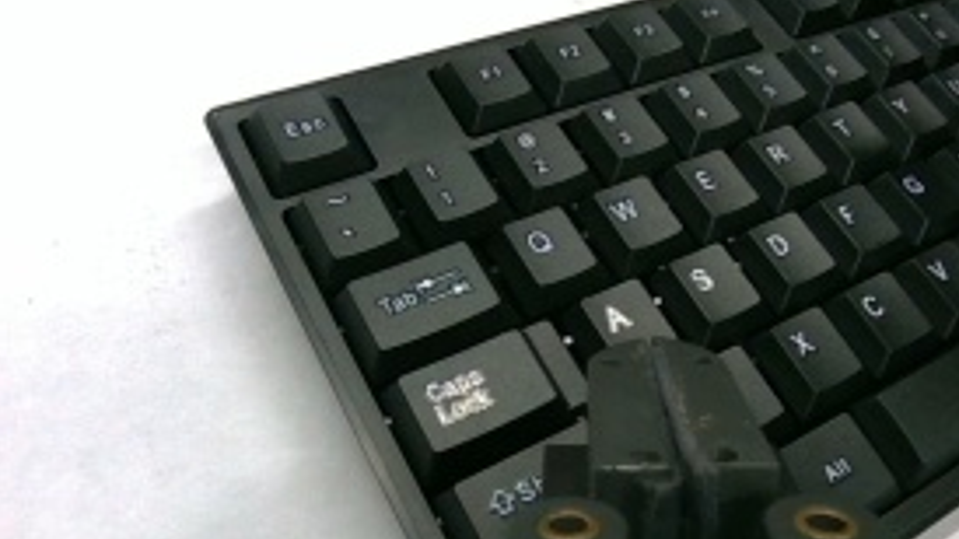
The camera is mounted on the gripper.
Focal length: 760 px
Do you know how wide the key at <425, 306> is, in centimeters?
1.6
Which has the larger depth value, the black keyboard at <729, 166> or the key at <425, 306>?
black keyboard
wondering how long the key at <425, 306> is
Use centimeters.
2.4
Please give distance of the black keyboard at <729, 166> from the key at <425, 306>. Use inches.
2.7
